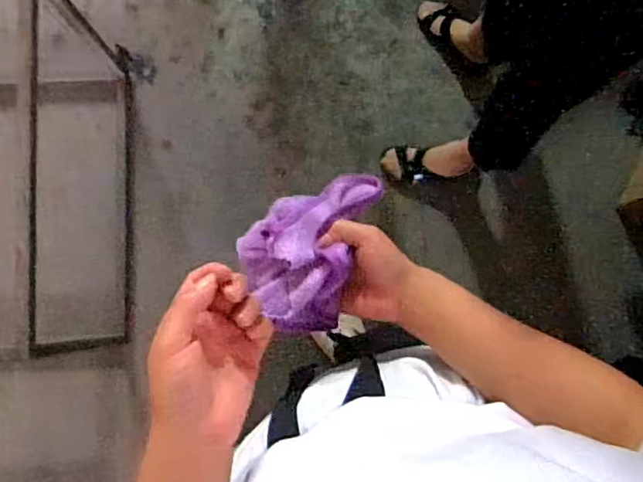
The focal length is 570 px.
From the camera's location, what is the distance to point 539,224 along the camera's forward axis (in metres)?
1.186

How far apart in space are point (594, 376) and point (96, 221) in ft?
3.929

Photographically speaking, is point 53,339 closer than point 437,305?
No

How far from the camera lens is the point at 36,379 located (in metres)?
1.348

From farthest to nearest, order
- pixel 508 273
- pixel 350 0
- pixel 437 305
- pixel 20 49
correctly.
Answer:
pixel 350 0 > pixel 508 273 > pixel 20 49 > pixel 437 305

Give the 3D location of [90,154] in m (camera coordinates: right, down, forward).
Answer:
(-0.547, -0.204, 1.359)

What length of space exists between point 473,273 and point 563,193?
0.296m

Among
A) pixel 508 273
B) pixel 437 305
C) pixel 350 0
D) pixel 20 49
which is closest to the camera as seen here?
pixel 437 305

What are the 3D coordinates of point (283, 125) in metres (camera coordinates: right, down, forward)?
(-0.094, -0.285, 1.416)

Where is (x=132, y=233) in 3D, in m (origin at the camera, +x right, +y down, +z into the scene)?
(-0.453, -0.018, 1.377)

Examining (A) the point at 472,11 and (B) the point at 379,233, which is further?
(A) the point at 472,11

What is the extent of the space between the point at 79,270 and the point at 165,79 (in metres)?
0.503

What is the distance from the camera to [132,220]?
1.382m

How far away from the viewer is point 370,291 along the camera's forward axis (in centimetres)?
51.5

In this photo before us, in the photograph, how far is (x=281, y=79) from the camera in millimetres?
1406

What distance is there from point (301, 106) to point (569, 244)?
2.255ft

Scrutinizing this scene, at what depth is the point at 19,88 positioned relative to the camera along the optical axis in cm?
93.5

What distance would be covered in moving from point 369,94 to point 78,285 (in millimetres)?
822

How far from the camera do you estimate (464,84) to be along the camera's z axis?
4.425 ft

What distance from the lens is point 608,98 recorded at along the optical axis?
982 millimetres

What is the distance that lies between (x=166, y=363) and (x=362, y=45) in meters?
1.180

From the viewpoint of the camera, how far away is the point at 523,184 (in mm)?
1181
